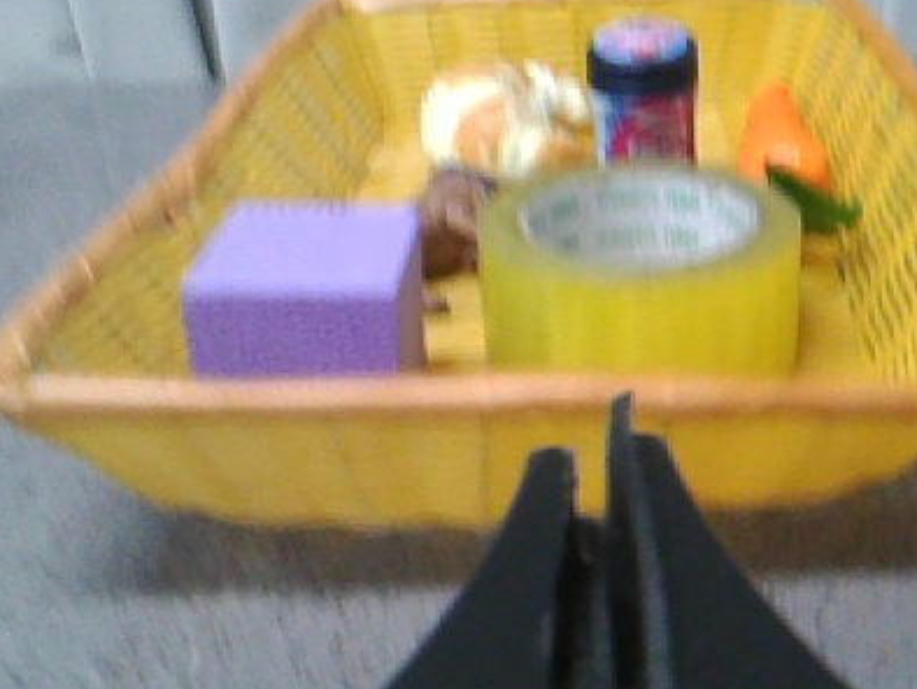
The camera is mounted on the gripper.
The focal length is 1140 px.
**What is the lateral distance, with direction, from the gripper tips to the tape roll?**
That's 0.8 cm right.

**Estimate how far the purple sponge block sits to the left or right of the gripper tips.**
Probably 8.2 cm left.

